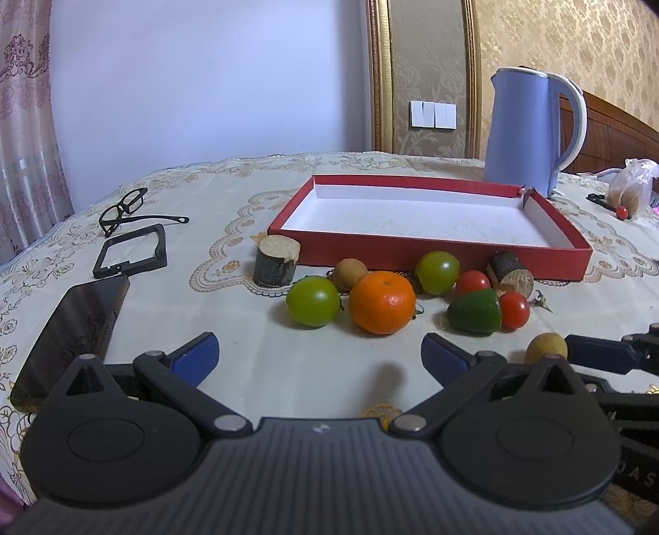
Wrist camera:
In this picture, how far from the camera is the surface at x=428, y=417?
Approximately 60 millimeters.
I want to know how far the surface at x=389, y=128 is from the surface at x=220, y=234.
Straight line: 763 millimeters.
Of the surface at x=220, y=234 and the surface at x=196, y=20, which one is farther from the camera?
The surface at x=196, y=20.
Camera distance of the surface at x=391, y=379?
I'd estimate 164 millimeters.
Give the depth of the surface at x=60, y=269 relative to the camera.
The surface at x=60, y=269 sits about 293 millimeters away.
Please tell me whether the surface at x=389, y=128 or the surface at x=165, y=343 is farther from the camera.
The surface at x=389, y=128 is farther.
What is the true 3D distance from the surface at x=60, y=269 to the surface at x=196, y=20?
That's roughly 945 millimeters.
